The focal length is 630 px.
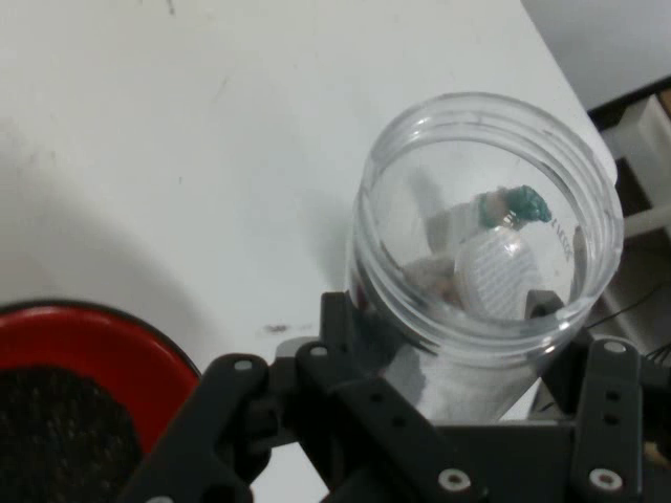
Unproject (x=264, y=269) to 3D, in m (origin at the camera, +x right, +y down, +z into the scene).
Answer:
(-0.050, 0.013, 0.436)

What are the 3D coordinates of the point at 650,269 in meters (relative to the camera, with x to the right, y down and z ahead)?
(0.681, 0.041, 1.389)

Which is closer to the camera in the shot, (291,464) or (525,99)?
(291,464)

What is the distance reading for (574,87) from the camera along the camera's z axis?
3.355ft

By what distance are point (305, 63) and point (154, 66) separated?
0.136 meters

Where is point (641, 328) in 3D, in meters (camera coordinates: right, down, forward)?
(0.648, 0.166, 1.363)

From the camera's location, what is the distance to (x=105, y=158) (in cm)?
38.1

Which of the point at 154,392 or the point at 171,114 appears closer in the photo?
the point at 154,392

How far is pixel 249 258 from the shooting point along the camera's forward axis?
43.0 cm

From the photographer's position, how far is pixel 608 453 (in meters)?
0.105

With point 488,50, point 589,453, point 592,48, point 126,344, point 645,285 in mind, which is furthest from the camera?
point 645,285

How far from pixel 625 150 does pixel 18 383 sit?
1192 millimetres

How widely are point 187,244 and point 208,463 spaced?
30.7 centimetres

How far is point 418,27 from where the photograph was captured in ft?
2.074

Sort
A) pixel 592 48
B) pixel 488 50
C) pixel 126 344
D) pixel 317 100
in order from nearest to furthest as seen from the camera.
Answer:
pixel 126 344
pixel 317 100
pixel 488 50
pixel 592 48

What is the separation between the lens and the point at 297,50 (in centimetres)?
51.1

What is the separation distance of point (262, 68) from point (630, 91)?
0.747m

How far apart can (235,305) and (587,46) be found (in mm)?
795

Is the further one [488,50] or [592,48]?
[592,48]

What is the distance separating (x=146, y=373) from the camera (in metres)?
0.317

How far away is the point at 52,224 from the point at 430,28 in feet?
1.444

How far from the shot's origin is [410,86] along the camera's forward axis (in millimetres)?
598

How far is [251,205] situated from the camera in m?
0.442
